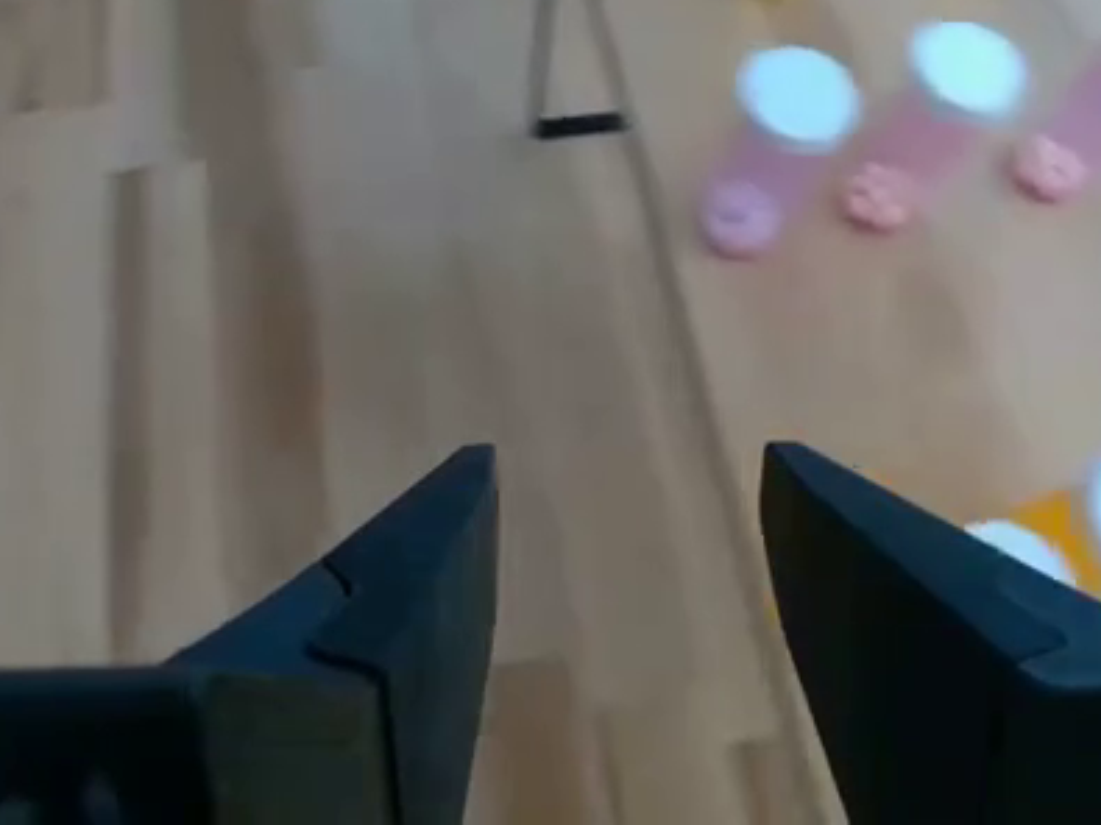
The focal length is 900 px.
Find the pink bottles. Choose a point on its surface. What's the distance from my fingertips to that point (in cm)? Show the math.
Where the fingertips would meet: at (646, 477), depth ≈ 10.9 cm
Pink bottles: at (946, 87), depth ≈ 21.0 cm
Forward = object depth - fingertip depth = 21.0 - 10.9 = 10.1 cm
Right of the fingertips ≈ 8.0 cm
Down from the fingertips ≈ -7.4 cm
Distance = sqrt(forward^2 + right^2 + down^2) = sqrt(10.1^2 + 8.0^2 + (-7.4)^2) = 14.9 cm
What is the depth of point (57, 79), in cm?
43.5
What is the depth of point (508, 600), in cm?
35.6
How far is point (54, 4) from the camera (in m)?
0.454
